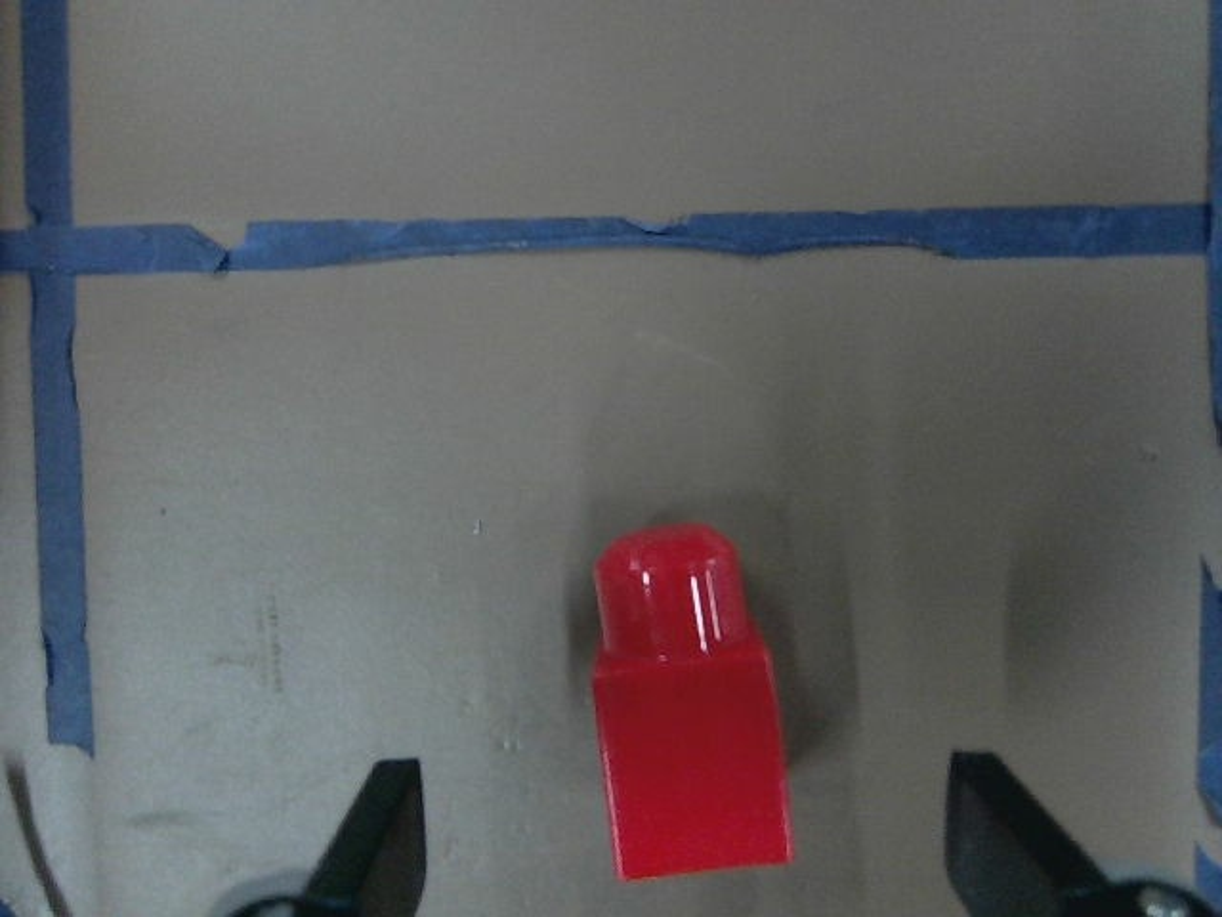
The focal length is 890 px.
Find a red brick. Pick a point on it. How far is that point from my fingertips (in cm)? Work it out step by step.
Where the fingertips would meet: at (680, 778), depth ≈ 16.0 cm
Red brick: at (686, 736), depth ≈ 15.2 cm
Ahead = object depth - fingertip depth = 15.2 - 16.0 = -0.8 cm
Right of the fingertips ≈ 0.0 cm
Down from the fingertips ≈ -1.0 cm
Straight-line distance = sqrt(ahead^2 + right^2 + down^2) = sqrt((-0.8)^2 + 0.0^2 + (-1.0)^2) = 1.3 cm
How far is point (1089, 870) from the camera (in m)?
0.111
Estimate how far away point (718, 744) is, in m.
0.151
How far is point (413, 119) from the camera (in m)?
0.178
